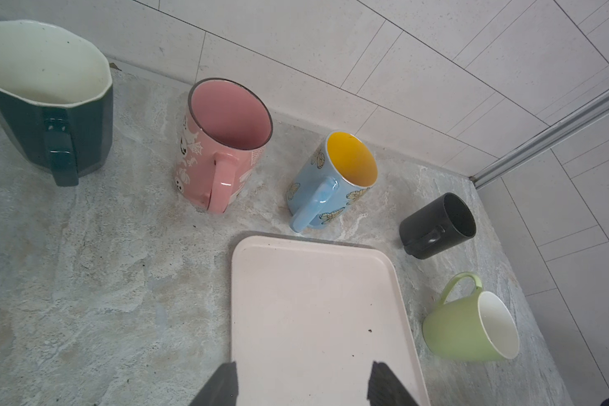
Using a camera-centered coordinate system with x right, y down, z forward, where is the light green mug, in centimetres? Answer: 22.3, 13.8, 36.9
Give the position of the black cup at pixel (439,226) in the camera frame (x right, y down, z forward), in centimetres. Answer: 22.3, 1.4, 45.2
